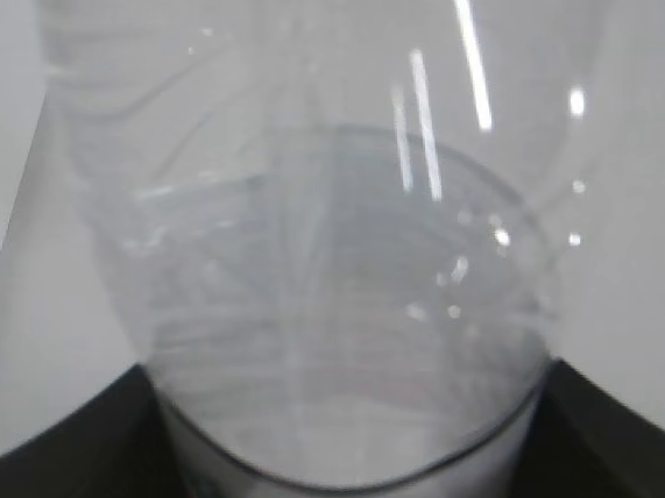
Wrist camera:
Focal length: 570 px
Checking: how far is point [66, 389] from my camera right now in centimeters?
Approximately 38.2 cm
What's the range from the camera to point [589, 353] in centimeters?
Approximately 26.7 cm
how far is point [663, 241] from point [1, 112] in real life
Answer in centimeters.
Approximately 39.5 cm
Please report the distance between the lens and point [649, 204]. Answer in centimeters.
Approximately 27.3 cm
